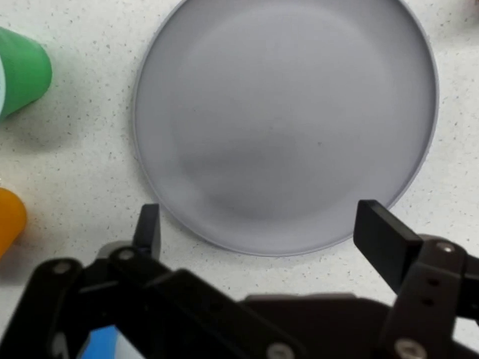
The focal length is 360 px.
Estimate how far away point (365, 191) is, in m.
0.349
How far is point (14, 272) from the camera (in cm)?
39.7
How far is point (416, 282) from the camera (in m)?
0.089
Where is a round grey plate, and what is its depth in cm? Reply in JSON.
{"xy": [286, 125], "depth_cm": 33.5}
